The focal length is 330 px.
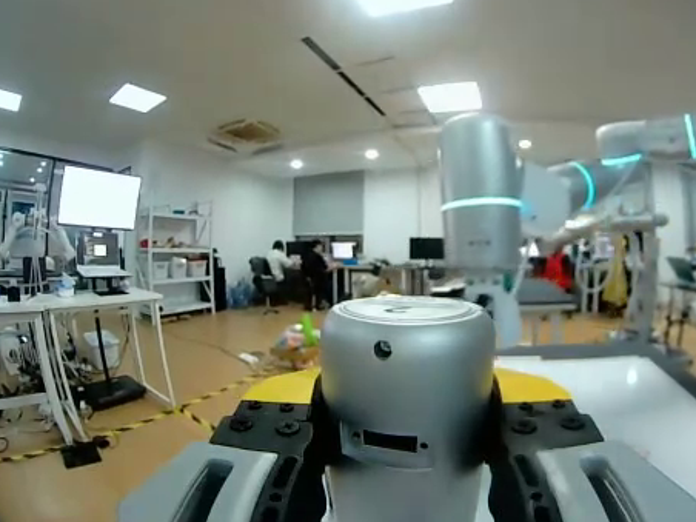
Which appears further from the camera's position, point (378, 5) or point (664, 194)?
point (664, 194)

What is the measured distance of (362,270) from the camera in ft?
18.145

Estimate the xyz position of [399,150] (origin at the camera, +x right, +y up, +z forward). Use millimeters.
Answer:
(750, 1676, 4694)

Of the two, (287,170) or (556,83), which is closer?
(556,83)

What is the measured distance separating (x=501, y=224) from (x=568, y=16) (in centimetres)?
236.9

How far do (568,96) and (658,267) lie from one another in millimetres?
2133

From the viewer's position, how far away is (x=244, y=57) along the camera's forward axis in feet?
7.676

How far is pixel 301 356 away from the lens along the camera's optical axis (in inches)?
102.51

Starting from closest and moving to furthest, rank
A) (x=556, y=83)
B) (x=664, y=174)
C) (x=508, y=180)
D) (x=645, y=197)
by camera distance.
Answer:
(x=508, y=180)
(x=645, y=197)
(x=556, y=83)
(x=664, y=174)

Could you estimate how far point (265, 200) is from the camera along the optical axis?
19.892 feet

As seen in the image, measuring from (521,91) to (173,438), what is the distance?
405.3 cm

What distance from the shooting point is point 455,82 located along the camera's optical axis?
270.4 centimetres

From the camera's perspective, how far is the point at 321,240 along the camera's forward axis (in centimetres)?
598.9

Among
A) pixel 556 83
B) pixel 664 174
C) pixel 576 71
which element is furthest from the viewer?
pixel 664 174

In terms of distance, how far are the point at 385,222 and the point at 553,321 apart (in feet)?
14.329

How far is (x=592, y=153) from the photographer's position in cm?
390.9

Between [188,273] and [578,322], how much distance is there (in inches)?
214.73

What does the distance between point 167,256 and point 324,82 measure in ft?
10.931

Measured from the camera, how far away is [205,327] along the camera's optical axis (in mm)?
3921

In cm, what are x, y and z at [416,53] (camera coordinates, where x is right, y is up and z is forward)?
(50.4, 172.8, 227.7)

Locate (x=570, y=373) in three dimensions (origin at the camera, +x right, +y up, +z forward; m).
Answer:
(0.427, -0.240, 0.513)

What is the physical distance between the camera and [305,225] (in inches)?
242.98

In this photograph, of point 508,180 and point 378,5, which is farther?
point 378,5
